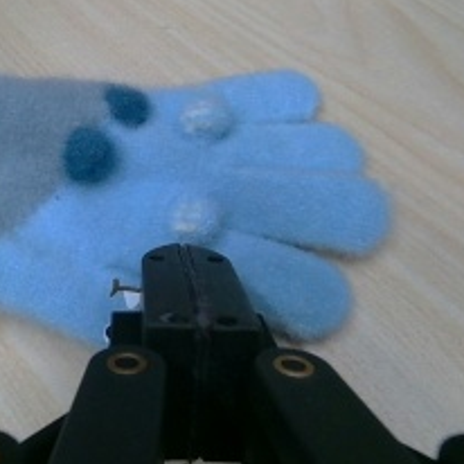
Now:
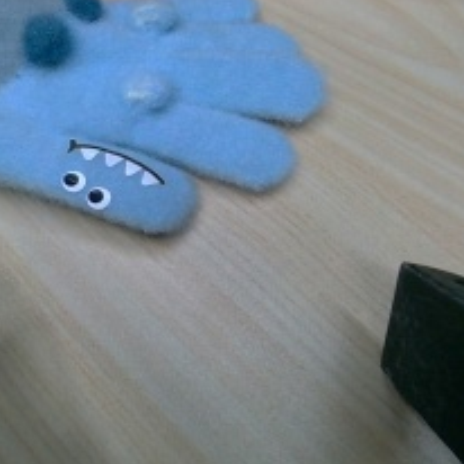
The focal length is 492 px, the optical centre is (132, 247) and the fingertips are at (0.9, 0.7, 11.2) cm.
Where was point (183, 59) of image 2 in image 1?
[236, 177]
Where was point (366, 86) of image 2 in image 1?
[435, 204]
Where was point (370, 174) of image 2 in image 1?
[432, 319]
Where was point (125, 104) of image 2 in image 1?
[172, 236]
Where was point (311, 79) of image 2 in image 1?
[376, 208]
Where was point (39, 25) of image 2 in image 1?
[81, 144]
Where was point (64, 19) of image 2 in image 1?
[107, 129]
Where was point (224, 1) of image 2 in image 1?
[283, 91]
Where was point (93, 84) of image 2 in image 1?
[138, 204]
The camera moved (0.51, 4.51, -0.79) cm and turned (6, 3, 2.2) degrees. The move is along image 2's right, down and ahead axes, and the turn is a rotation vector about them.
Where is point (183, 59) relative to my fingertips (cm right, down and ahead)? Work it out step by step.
Same point in image 1: (236, 177)
Lens distortion: small
With the camera's turn undone = (236, 177) rotated by (-6, -3, -2.2) degrees = (207, 226)
Shift in y = 226 − 59 = 167 px
Pixels from centre = 226 − 247 = -21 px
Depth = (focal length × move down − pixels from centre × move ahead) / shift = (492 × 4.51 − (-21) × (-0.79)) / 167 = (2218.92 − 16.59) / 167 = 2202.33 / 167 = 13.2 cm
Right of the camera = (x − centre x) × depth / focal length = (183 − 132) × 13.2 / 492 = 1.4 cm
Down from the camera = (y − centre y) × depth / focal length = (59 − 247) × 13.2 / 492 = -5.0 cm
From the fingertips = (right, down, depth) − fingertips = (1.4, -5.0, 13.2) − (0.9, 0.7, 11.2) = (0.5, -5.7, 2.0) cm
Is that point where the fingertips would close? no
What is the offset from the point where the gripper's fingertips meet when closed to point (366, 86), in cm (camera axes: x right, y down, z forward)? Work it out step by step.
Same point in image 1: (435, 204)
Lens distortion: small
With the camera's turn undone = (435, 204) rotated by (-6, -3, -2.2) degrees = (398, 245)
Shift in y = 245 − 86 = 159 px
Pixels from centre = 245 − 247 = -2 px
Depth = (focal length × move down − pixels from centre × move ahead) / shift = (492 × 4.51 − (-2) × (-0.79)) / 159 = (2218.92 − 1.58) / 159 = 2217.34 / 159 = 13.9 cm
Right of the camera = (x − centre x) × depth / focal length = (366 − 132) × 13.9 / 492 = 6.6 cm
Down from the camera = (y − centre y) × depth / focal length = (86 − 247) × 13.9 / 492 = -4.5 cm
From the fingertips = (right, down, depth) − fingertips = (6.6, -4.5, 13.9) − (0.9, 0.7, 11.2) = (5.7, -5.2, 2.7) cm
Is that point where the fingertips would close? no
